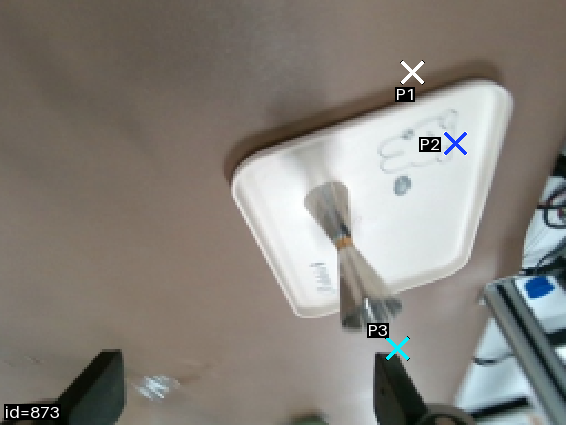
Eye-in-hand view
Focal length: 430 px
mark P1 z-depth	11 in
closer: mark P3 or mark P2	Mark P2
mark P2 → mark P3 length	21 in
